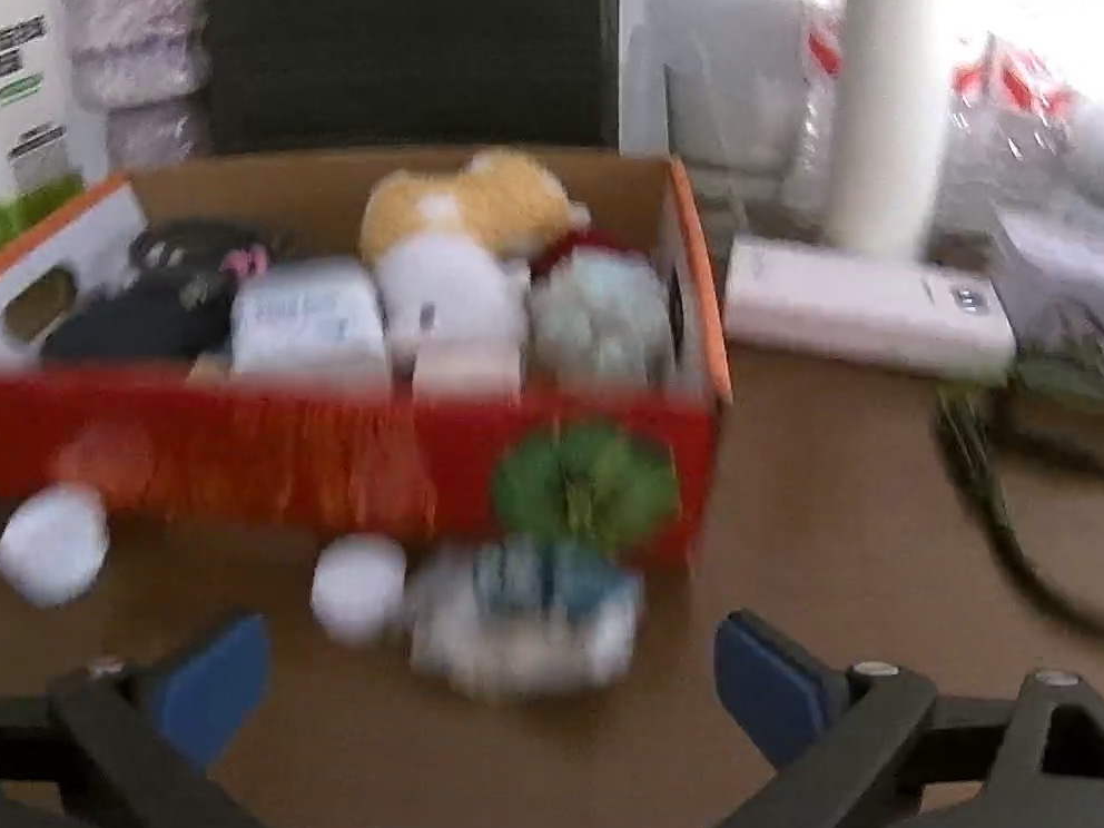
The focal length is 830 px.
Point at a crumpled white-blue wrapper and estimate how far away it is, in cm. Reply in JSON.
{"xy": [523, 613], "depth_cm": 23.4}
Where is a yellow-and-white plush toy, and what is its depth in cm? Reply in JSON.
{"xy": [457, 213], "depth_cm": 37.0}
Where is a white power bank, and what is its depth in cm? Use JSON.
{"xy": [858, 304], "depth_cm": 36.8}
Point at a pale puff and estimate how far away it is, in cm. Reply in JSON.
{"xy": [590, 314], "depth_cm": 32.6}
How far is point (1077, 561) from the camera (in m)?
0.26
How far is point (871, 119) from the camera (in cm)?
37.8
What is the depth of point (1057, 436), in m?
0.30
